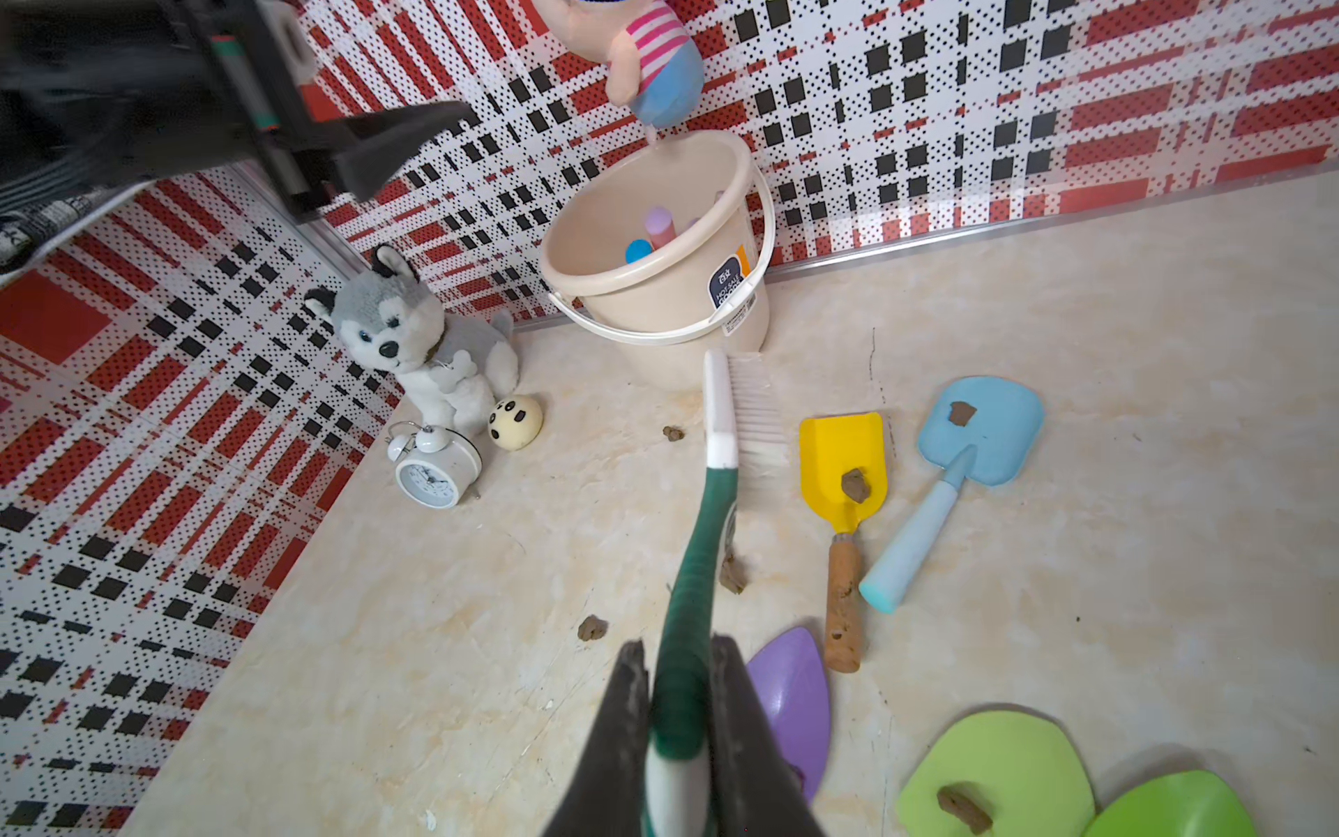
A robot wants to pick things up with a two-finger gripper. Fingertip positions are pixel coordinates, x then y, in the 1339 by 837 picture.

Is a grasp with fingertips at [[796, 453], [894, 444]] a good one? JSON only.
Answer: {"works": true}

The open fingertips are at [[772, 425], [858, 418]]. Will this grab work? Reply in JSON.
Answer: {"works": false, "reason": "slips"}

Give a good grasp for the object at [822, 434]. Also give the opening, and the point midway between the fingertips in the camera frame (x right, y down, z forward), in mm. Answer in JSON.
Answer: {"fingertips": [[792, 470], [901, 466]], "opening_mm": 88, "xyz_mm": [145, 45, 400]}

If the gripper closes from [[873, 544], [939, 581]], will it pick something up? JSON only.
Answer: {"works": true}

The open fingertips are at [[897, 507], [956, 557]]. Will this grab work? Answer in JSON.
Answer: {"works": true}

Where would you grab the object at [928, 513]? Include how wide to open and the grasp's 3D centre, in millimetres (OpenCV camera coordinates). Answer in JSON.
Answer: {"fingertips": [[895, 517], [955, 546]], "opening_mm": 42, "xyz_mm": [183, 82, 344]}

